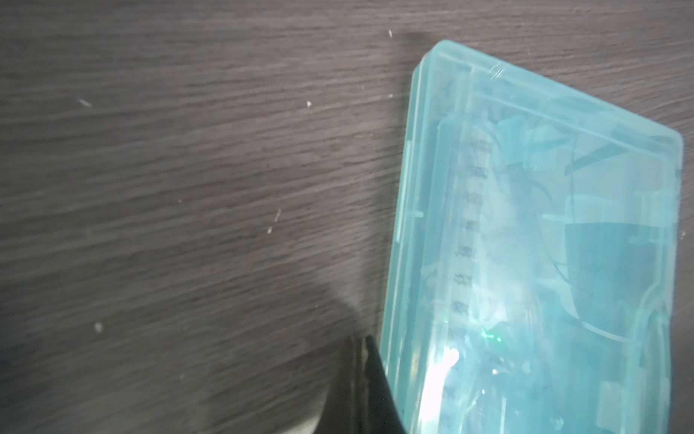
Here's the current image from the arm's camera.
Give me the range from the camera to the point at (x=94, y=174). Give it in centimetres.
Depth: 7.2 centimetres.
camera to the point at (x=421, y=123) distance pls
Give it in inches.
Around 3.8 inches.
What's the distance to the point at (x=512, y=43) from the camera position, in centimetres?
Depth: 10.7 centimetres.
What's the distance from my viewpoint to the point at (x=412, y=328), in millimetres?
It's roughly 98 millimetres from the lens.
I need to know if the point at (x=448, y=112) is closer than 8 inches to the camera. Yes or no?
yes
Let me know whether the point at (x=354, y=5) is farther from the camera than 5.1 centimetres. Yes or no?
yes
